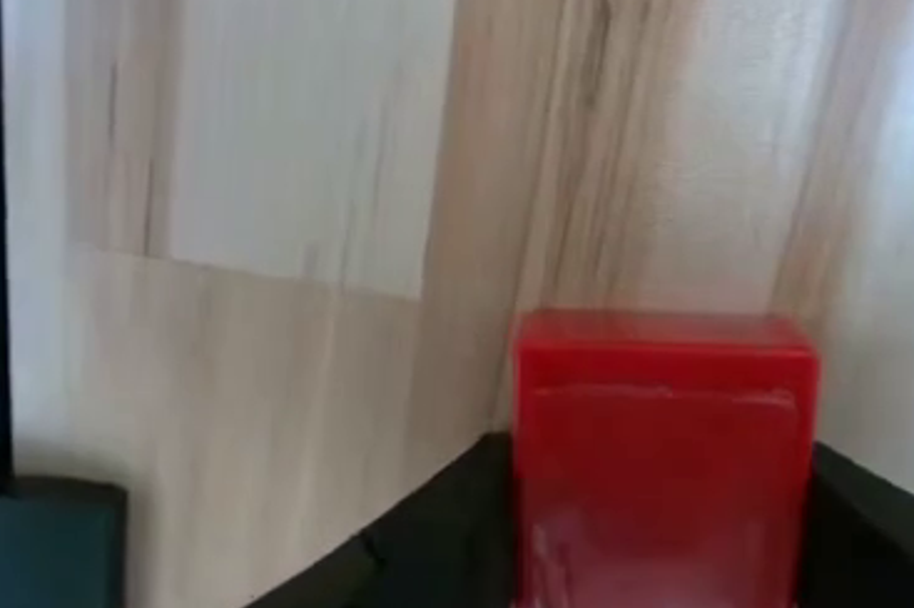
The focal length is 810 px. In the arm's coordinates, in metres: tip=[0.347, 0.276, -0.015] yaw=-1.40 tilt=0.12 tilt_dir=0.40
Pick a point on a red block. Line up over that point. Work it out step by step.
Red block: at (661, 417)
Spot straight below the gripper: (652, 472)
Error right in the picture ≈ -0.001 m
Error up in the picture ≈ 0.015 m
Picture right, in the arm's axes = (cos(yaw), sin(yaw)) = (cos(-1.40), sin(-1.40)) = (0.170, -0.985)
Picture up, in the arm's axes = (-sin(yaw), cos(yaw)) = (0.985, 0.170)
Move = error right * picture right + error up * picture up = -0.001 * (0.170, -0.985) + 0.015 * (0.985, 0.170) = (0.015, 0.004) m
Target = tip + move = (0.347, 0.276) + (0.015, 0.004) = (0.362, 0.280) m
Length of the move = sqrt(0.015^2 + 0.004^2) = 0.016 m
Lined up to begin with (within 0.02 m)? 0.016 < 0.02, so yes
